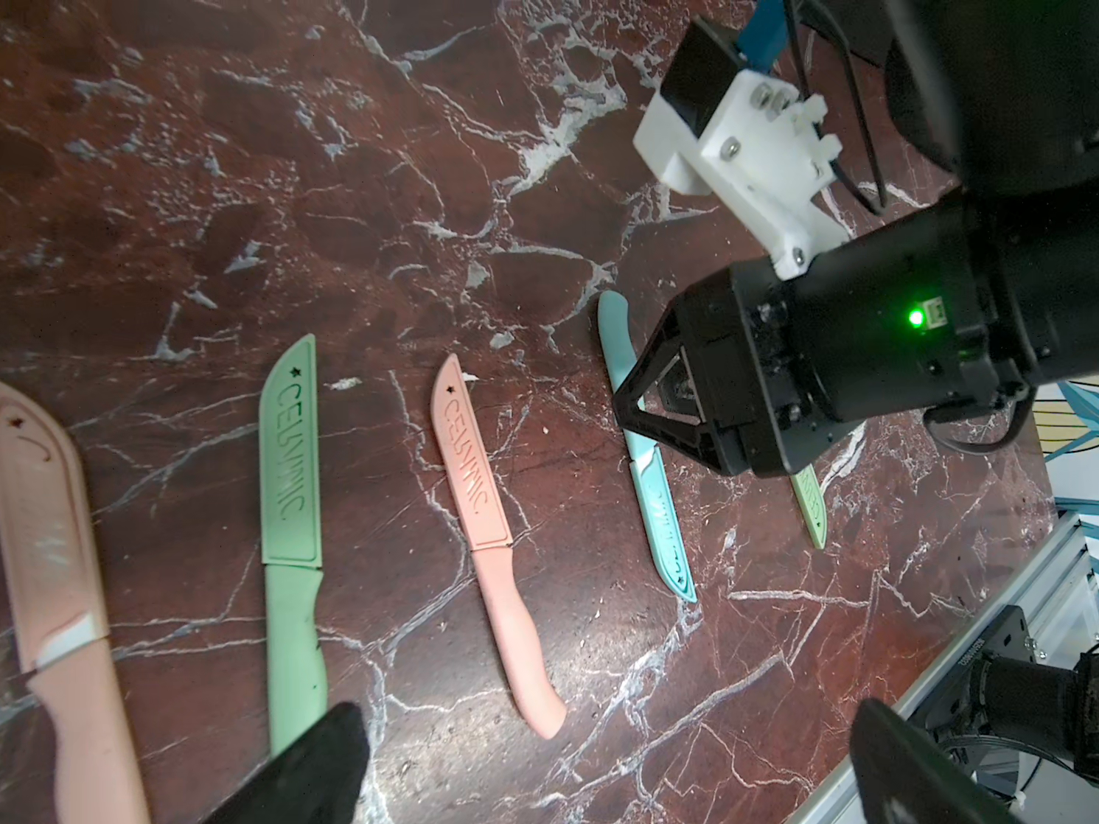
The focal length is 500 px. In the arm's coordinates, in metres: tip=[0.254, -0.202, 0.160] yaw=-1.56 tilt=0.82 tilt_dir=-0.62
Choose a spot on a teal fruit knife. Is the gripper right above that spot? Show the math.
Teal fruit knife: at (649, 471)
Where the gripper would land: (426, 613)
Error right in the image ~ 0.115 m
Error up in the image ~ 0.064 m
Image right, in the arm's axes = (cos(yaw), sin(yaw)) = (cos(-1.56), sin(-1.56)) = (0.011, -1.000)
Image up, in the arm's axes = (-sin(yaw), cos(yaw)) = (1.000, 0.011)
Move = error right * image right + error up * image up = 0.115 * (0.011, -1.000) + 0.064 * (1.000, 0.011) = (0.065, -0.114) m
Target = tip + move = (0.254, -0.202) + (0.065, -0.114) = (0.319, -0.316) m
Length of the move = sqrt(0.065**2 + (-0.114)**2) = 0.131 m
Lined up (within 0.02 m)? 0.131 >= 0.02, so no
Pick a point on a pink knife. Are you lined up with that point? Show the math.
Pink knife: at (452, 416)
Where the gripper would land: (426, 613)
Error right in the image ~ 0.005 m
Error up in the image ~ 0.082 m
Image right, in the arm's axes = (cos(yaw), sin(yaw)) = (cos(-1.56), sin(-1.56)) = (0.011, -1.000)
Image up, in the arm's axes = (-sin(yaw), cos(yaw)) = (1.000, 0.011)
Move = error right * image right + error up * image up = 0.005 * (0.011, -1.000) + 0.082 * (1.000, 0.011) = (0.082, -0.004) m
Target = tip + move = (0.254, -0.202) + (0.082, -0.004) = (0.336, -0.206) m
Length of the move = sqrt(0.082**2 + (-0.004)**2) = 0.082 m
Lined up (within 0.02 m)? 0.082 >= 0.02, so no
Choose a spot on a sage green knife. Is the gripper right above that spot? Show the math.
Sage green knife: at (290, 388)
Where the gripper would land: (426, 613)
Error right in the image ~ -0.058 m
Error up in the image ~ 0.086 m
Image right, in the arm's axes = (cos(yaw), sin(yaw)) = (cos(-1.56), sin(-1.56)) = (0.011, -1.000)
Image up, in the arm's axes = (-sin(yaw), cos(yaw)) = (1.000, 0.011)
Move = error right * image right + error up * image up = -0.058 * (0.011, -1.000) + 0.086 * (1.000, 0.011) = (0.085, 0.059) m
Target = tip + move = (0.254, -0.202) + (0.085, 0.059) = (0.339, -0.143) m
Length of the move = sqrt(0.085**2 + 0.059**2) = 0.103 m
Lined up (within 0.02 m)? 0.103 >= 0.02, so no
